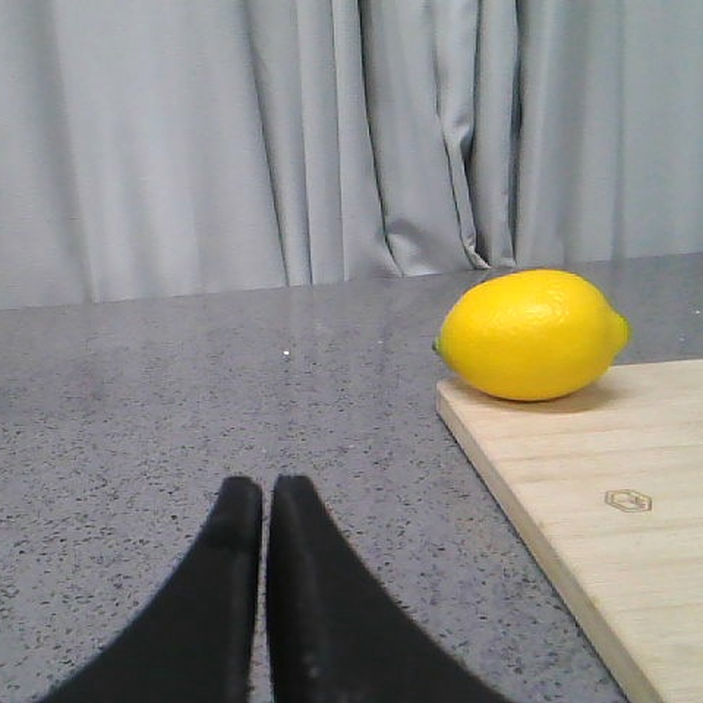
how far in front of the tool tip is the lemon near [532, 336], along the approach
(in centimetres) about 22.2 centimetres
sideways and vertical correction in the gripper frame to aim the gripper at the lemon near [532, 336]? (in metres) 0.130 metres right; 0.056 metres down
